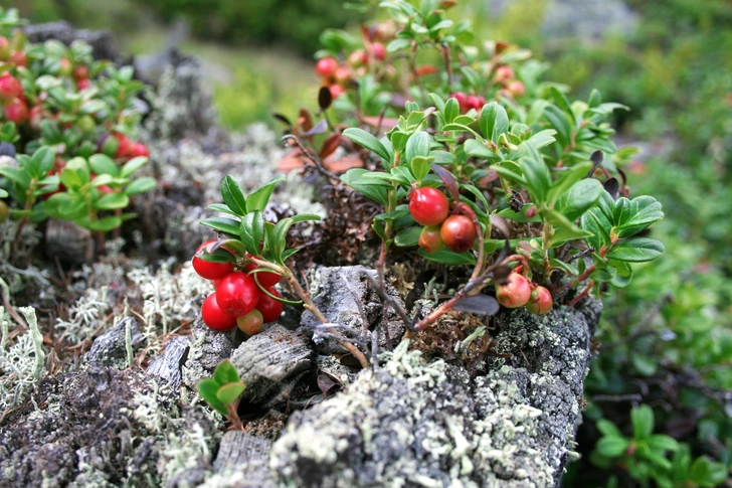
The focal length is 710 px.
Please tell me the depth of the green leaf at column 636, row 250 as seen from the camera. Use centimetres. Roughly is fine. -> 14
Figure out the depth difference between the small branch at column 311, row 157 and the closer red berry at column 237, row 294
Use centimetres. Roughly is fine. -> 3
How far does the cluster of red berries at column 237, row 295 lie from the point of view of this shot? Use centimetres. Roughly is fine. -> 14
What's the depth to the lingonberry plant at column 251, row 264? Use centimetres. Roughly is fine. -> 14
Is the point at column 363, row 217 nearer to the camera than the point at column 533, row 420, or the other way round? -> point at column 533, row 420
